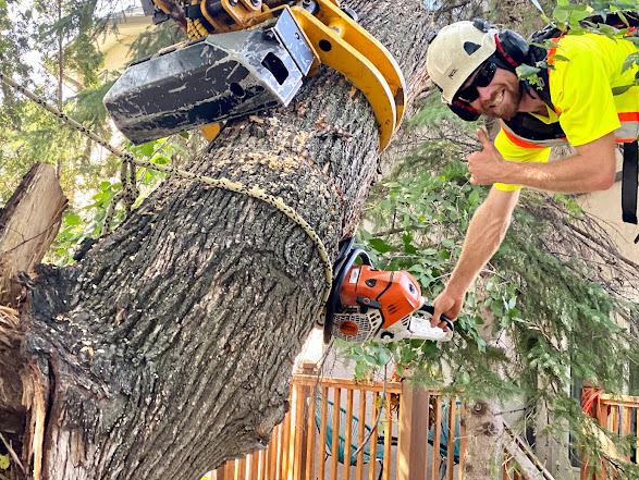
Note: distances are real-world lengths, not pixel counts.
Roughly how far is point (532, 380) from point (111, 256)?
3.15 m

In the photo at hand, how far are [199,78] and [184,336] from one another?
901 mm

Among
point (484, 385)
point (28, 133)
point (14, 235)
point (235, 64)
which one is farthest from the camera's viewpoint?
point (28, 133)

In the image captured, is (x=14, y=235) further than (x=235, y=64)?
No

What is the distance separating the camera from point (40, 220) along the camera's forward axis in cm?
168

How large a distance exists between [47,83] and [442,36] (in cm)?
714

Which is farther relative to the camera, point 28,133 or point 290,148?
point 28,133

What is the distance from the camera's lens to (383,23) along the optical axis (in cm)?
307

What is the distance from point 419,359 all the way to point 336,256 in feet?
6.74

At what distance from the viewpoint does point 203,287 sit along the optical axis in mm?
1628

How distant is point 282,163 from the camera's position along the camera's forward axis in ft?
6.39

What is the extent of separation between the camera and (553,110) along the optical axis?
2.21 meters

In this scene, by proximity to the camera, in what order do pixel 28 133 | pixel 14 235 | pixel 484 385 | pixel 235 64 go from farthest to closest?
pixel 28 133 > pixel 484 385 > pixel 235 64 > pixel 14 235

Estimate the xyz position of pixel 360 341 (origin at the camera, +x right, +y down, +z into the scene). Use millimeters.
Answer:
(151, 370, 2299)

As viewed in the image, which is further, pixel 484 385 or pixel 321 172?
pixel 484 385

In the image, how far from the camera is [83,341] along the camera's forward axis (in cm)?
142

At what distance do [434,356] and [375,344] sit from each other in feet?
1.35

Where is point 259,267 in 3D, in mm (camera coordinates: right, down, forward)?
(-164, 75, 1725)

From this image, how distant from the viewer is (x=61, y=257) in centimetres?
497

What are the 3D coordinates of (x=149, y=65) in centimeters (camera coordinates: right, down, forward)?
(-57, -59, 213)

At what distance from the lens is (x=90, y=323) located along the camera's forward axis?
1.49 meters

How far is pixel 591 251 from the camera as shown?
5534 millimetres

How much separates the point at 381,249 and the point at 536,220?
55.6 inches
